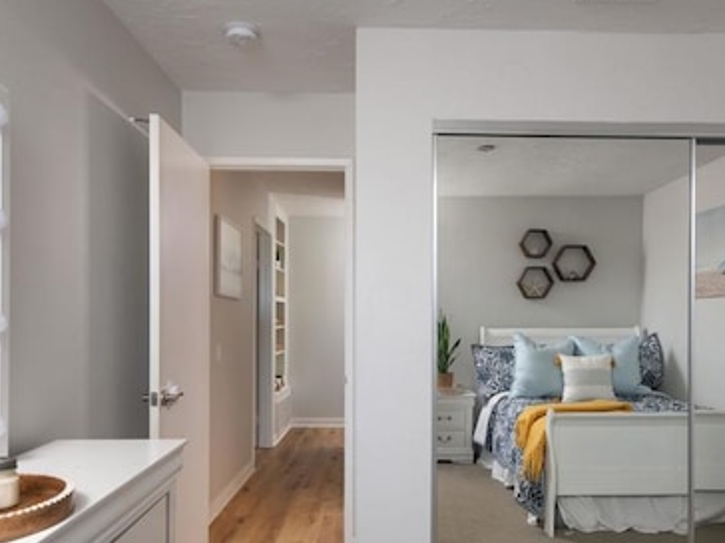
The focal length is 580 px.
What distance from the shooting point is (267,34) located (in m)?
2.64

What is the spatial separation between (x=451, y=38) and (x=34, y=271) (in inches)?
72.6

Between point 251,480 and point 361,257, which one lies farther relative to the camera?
point 251,480

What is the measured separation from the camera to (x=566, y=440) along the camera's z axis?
2.46 metres

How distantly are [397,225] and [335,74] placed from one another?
1.01 metres

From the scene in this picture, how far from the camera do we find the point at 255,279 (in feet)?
16.4

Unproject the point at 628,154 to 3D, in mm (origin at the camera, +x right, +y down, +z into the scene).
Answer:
(1173, -506, 2542)

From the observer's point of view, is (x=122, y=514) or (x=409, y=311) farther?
(x=409, y=311)

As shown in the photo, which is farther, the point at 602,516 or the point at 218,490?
the point at 218,490

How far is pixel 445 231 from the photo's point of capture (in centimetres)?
249

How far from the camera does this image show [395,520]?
2345 mm

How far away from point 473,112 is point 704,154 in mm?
1037

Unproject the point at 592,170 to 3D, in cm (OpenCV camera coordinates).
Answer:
(102, -44, 255)

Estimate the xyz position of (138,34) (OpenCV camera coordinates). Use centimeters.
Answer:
(-97, -101, 269)

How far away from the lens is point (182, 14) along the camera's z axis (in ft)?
8.21

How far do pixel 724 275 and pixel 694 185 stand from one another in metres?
0.41

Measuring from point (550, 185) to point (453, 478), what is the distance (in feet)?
4.47

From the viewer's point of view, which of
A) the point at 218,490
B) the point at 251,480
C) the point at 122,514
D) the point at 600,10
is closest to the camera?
the point at 122,514

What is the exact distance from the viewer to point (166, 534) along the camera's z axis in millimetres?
1691

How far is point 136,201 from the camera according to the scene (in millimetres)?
2769

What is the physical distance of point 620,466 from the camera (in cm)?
242

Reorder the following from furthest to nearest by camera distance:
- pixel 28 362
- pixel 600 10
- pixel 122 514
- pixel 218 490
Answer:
pixel 218 490, pixel 600 10, pixel 28 362, pixel 122 514

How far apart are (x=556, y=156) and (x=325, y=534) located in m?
2.42
